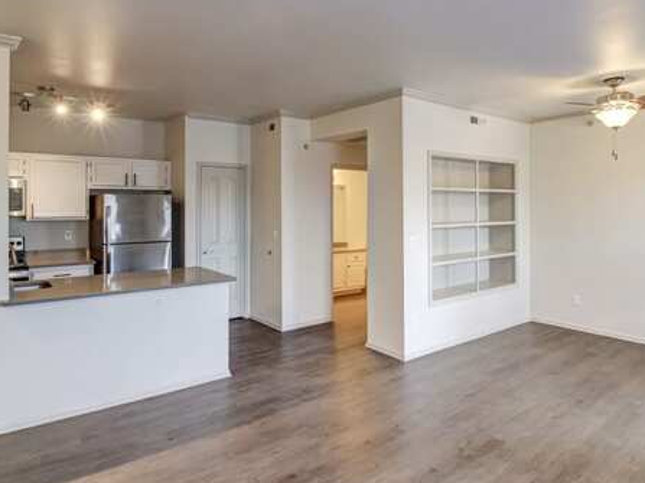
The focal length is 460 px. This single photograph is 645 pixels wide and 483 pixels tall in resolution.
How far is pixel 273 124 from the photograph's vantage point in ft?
17.9

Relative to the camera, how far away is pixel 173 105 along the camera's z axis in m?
5.01

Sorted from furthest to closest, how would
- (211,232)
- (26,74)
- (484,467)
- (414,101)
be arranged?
(211,232), (414,101), (26,74), (484,467)

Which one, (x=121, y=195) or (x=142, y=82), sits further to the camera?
(x=121, y=195)

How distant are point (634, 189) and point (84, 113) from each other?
6356 millimetres

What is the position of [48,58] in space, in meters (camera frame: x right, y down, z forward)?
(-2.06, -1.38, 3.38)

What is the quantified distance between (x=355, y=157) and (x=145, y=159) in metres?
2.77

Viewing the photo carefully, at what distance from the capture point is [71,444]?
2.97 meters

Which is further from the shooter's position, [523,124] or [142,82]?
[523,124]

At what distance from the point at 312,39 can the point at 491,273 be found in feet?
13.8

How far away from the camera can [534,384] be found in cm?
396

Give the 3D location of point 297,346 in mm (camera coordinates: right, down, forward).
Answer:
(-264, 1131, 4991)

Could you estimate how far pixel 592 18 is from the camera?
104 inches

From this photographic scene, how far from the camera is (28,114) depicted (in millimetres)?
5121

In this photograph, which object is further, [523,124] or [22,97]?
[523,124]

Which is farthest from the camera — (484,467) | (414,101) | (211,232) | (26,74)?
(211,232)

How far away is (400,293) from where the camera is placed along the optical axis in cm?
451

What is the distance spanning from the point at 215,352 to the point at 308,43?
265cm

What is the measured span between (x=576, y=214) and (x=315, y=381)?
12.6ft

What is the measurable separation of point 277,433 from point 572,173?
4.66 m

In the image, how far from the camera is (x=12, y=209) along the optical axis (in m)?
4.75

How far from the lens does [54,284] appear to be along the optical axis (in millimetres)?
3712

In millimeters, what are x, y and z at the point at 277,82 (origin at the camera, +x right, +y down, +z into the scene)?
(-403, -1437, 4049)
